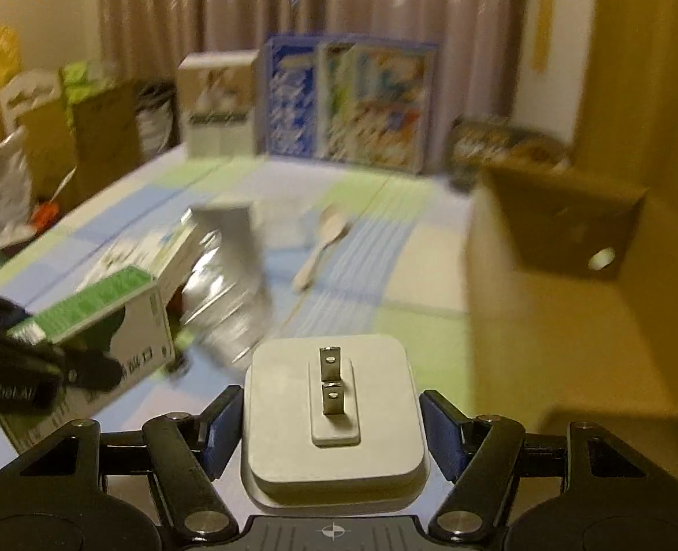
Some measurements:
What is the direct line distance between pixel column 312, row 191 and pixel column 405, row 455?
a) 0.561 meters b) 0.332 meters
a
how far away is pixel column 346, row 133 from the camera in this shot
a) 0.696 meters b) 0.400 meters
a
How far back from the lens is pixel column 140, row 284?
a) 0.478 meters b) 0.219 meters
b
How far away from the viewer does pixel column 418, row 211 sit?
a) 0.908 meters b) 0.602 meters
b
What distance separates pixel column 577, row 406 from the camera?
a) 0.070 meters b) 0.032 meters c) 0.153 meters d) 0.015 meters
c
